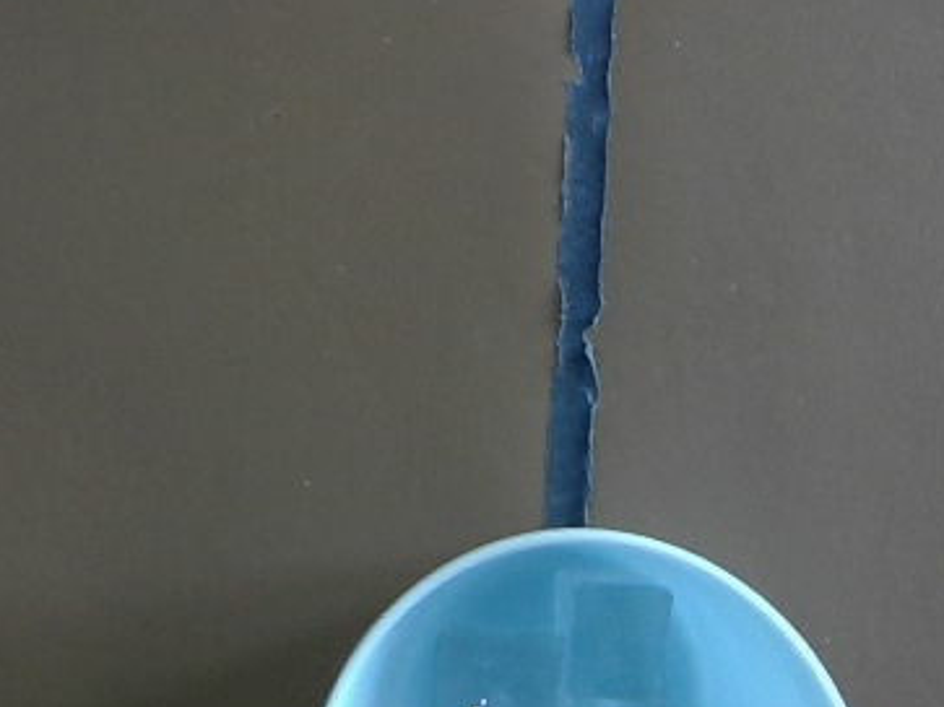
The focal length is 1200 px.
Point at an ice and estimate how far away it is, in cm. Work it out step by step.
Position in the image: (620, 619)
Opposite edges: (571, 642), (668, 645)
Size in the image = √((668 − 571)² + (645 − 642)²) = 97 px
True size ≈ 1.8 cm
Depth = focal length × true size / size in the image = 1200 × 1.8 / 97 = 22.3 cm
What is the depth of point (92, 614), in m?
0.26
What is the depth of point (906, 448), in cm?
24.7
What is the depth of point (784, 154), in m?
0.26
